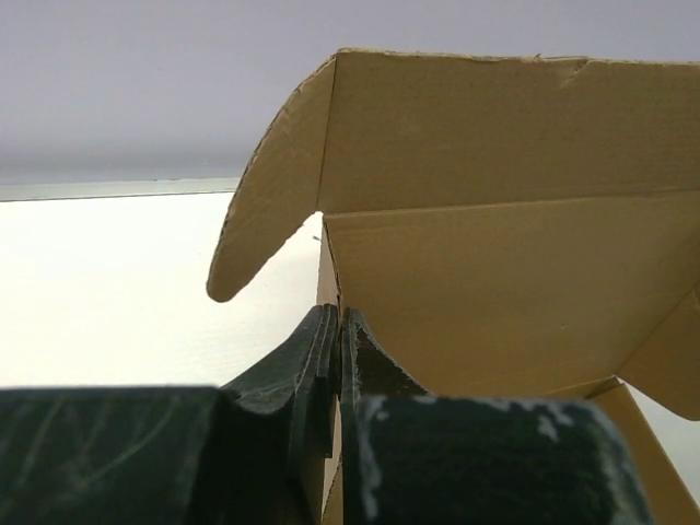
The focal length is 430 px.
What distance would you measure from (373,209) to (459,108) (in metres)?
0.046

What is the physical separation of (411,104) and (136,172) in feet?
1.362

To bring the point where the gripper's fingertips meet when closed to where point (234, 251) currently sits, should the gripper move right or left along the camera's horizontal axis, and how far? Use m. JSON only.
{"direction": "left", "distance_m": 0.033}

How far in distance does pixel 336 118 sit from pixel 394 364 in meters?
0.072

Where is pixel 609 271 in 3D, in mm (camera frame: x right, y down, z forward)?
(136, 3, 227)

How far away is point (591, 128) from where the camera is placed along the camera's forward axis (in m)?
0.147

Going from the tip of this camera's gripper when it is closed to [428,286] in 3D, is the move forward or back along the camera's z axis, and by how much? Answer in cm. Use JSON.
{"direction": "forward", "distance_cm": 5.0}

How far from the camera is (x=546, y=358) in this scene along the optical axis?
0.943ft

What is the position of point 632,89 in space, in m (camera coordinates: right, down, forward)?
(0.090, -0.058, 0.137)

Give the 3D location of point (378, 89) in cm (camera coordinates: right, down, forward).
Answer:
(0.7, -4.9, 11.8)

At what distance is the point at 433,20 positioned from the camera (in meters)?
0.404

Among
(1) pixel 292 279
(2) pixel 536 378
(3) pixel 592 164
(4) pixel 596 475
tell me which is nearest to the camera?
(4) pixel 596 475

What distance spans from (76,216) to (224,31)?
223 mm

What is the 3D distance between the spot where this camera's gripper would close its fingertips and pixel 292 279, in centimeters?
26.3

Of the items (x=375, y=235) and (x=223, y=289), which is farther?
(x=375, y=235)

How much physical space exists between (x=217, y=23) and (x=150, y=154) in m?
0.161

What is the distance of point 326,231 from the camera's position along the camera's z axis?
15.7cm

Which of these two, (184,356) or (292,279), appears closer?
(184,356)

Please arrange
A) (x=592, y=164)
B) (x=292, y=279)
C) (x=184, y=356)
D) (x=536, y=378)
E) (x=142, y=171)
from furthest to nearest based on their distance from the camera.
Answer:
(x=142, y=171), (x=292, y=279), (x=184, y=356), (x=536, y=378), (x=592, y=164)

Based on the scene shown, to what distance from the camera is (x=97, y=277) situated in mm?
374

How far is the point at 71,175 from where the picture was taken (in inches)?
17.08

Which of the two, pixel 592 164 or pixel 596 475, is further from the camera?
pixel 592 164

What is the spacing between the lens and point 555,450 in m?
0.031

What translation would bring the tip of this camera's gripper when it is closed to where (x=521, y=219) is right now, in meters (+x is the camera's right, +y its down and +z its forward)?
(0.074, -0.036, 0.030)

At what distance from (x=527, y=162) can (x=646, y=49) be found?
1.598 feet

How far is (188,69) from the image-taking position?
0.388m

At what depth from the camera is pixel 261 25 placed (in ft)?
1.219
